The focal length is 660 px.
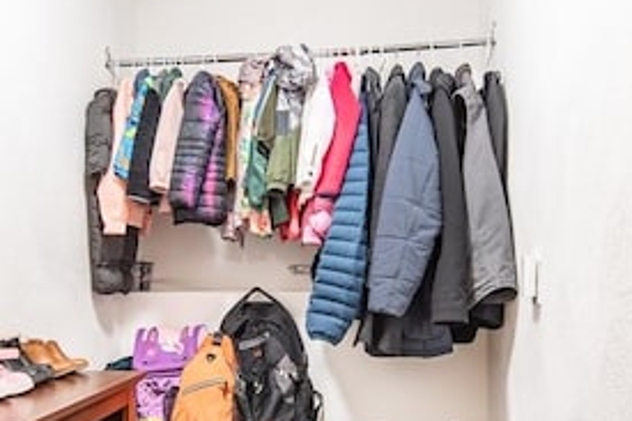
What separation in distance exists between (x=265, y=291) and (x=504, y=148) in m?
1.05

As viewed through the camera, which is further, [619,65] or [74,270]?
[74,270]

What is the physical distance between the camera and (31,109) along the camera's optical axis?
1982 millimetres

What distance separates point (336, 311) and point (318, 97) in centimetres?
73

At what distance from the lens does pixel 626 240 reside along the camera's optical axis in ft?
3.58

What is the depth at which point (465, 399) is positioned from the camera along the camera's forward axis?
254 cm

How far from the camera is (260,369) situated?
2.26 meters

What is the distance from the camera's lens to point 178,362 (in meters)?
2.45

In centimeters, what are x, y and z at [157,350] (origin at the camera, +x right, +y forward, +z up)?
(-62, 247, -55)

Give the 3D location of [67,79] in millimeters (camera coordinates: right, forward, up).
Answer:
(-853, 2247, 439)

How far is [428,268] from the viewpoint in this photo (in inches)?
81.4

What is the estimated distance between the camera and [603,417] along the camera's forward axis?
1154 millimetres

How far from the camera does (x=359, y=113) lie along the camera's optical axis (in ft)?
7.44

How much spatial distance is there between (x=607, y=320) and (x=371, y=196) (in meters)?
1.08

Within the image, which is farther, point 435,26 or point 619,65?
point 435,26

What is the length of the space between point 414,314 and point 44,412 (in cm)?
121

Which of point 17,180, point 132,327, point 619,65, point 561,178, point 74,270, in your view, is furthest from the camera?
point 132,327

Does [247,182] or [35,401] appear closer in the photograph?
[35,401]

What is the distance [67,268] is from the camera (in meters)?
2.17

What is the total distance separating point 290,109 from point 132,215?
66 cm

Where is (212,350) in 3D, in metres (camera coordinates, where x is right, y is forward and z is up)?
(-0.36, 2.22, -0.49)

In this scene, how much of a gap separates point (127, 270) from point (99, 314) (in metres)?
0.21

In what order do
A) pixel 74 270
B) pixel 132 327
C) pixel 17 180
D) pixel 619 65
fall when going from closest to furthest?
pixel 619 65 → pixel 17 180 → pixel 74 270 → pixel 132 327
